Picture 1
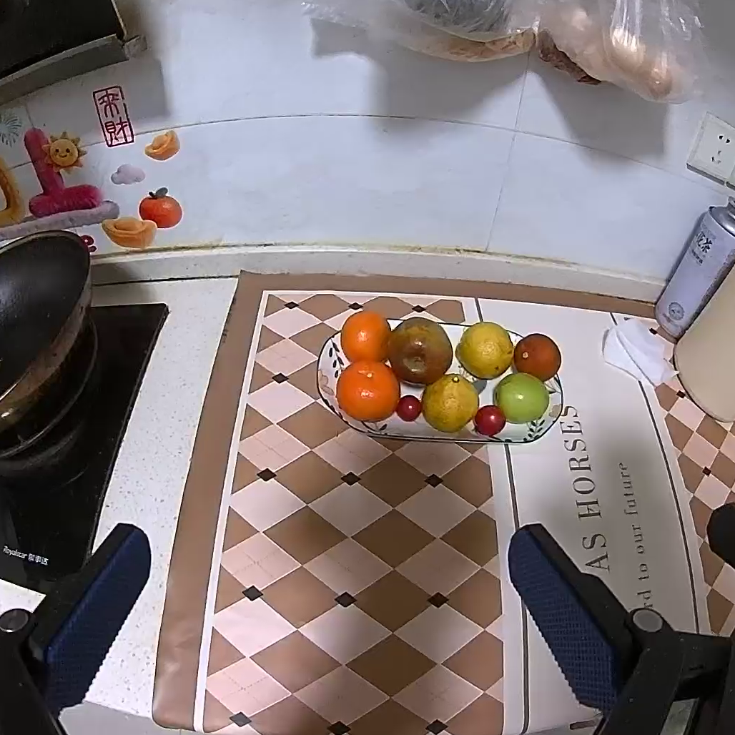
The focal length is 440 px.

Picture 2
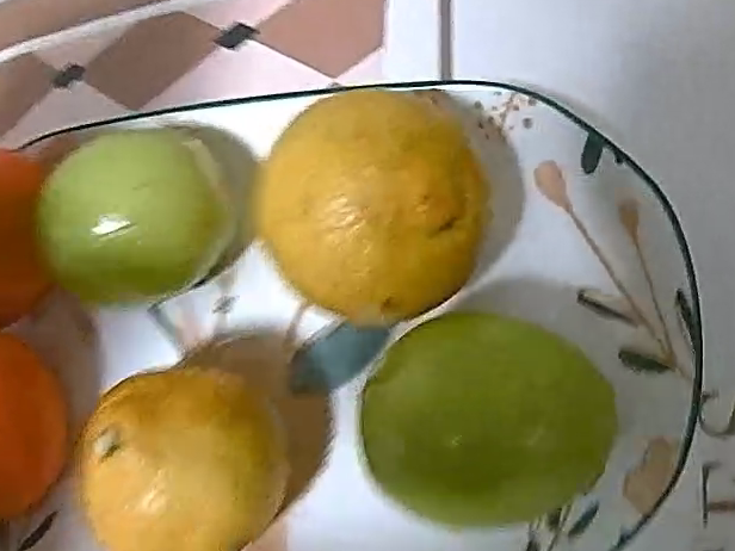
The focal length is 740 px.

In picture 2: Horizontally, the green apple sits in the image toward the right.
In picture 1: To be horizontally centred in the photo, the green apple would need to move left.
